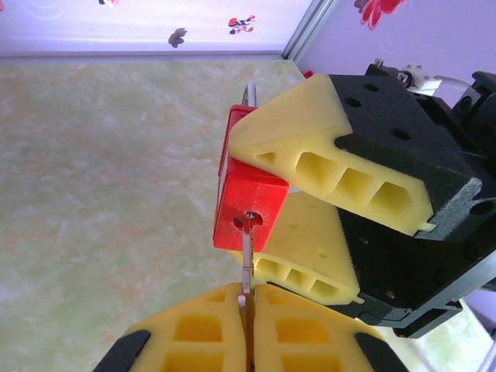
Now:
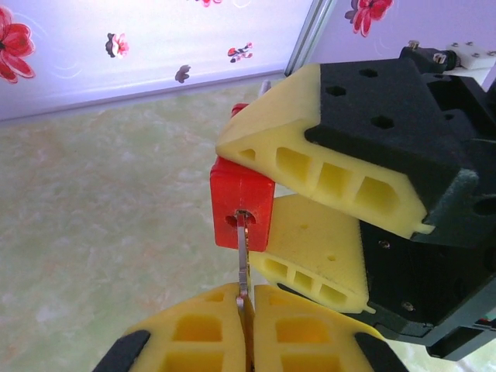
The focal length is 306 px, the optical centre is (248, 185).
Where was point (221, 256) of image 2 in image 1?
[207, 242]
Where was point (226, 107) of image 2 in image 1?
[221, 82]
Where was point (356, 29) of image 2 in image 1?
[364, 19]
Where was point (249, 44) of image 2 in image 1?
[252, 17]
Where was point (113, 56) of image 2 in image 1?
[102, 2]
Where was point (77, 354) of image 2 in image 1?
[40, 342]
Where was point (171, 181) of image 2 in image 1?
[158, 155]
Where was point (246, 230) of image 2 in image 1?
moved
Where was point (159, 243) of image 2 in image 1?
[141, 223]
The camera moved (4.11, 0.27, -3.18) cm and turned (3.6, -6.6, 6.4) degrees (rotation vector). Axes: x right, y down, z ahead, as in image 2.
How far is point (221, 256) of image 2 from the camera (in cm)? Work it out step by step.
In image 1: (207, 242)
Lens distortion: small
With the camera's turn undone = (207, 242) rotated by (-3.6, 6.6, -6.4) degrees = (250, 264)
Disparity in x = 250 - 221 = 29 px
Pixels from centre = 250 - 248 = 2 px
Depth = (focal length * move right - pixels from centre * move ahead) / disparity = (306 * 4.11 - 2 * (-3.18)) / 29 = (1257.66 - (-6.36)) / 29 = 1264.02 / 29 = 43.6 cm
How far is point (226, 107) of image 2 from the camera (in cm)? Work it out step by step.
In image 1: (221, 82)
Lens distortion: small
With the camera's turn undone = (221, 82) rotated by (-3.6, 6.6, -6.4) degrees = (246, 105)
Disparity in x = 246 - 226 = 20 px
Pixels from centre = 246 - 248 = -2 px
Depth = (focal length * move right - pixels from centre * move ahead) / disparity = (306 * 4.11 - (-2) * (-3.18)) / 20 = (1257.66 - 6.36) / 20 = 1251.3 / 20 = 62.6 cm
